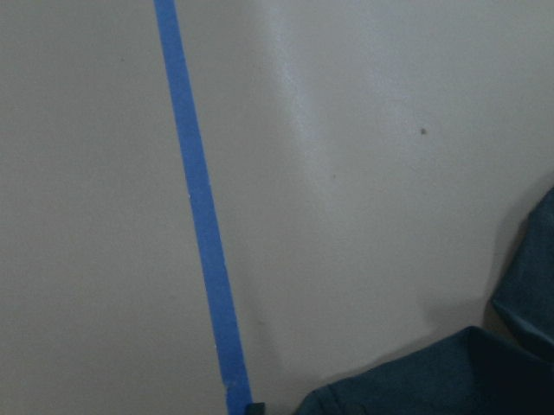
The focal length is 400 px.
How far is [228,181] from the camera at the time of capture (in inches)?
7.22

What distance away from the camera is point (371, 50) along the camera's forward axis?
8.77 inches

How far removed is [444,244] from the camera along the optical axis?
0.197m

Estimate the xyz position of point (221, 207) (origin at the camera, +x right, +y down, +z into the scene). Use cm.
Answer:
(-2.5, -0.1, 17.9)

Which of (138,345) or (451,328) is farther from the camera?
(451,328)

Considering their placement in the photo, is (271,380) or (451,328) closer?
(271,380)

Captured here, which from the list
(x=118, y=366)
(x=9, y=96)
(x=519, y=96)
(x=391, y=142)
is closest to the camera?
(x=118, y=366)

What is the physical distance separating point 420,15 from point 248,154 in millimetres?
142

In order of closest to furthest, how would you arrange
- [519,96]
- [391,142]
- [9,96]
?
1. [9,96]
2. [391,142]
3. [519,96]

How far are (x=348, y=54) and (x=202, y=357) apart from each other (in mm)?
169

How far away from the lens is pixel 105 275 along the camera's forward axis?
16.2cm

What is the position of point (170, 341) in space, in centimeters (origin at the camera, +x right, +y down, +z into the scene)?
(-4.2, 5.2, 15.9)

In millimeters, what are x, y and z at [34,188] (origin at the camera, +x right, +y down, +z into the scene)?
(-100, -9, 166)

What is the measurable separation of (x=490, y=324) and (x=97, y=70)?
21.9 cm

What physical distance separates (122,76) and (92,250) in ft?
0.272

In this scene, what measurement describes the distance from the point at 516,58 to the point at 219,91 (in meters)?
0.184

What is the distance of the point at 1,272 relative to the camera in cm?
15.5

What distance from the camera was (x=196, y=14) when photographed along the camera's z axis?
206mm

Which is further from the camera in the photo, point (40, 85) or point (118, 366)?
point (40, 85)

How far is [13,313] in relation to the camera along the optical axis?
0.151 meters

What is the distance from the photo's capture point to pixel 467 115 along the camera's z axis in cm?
22.3

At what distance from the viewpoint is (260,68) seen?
0.671 ft

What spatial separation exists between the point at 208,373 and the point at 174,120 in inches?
4.40
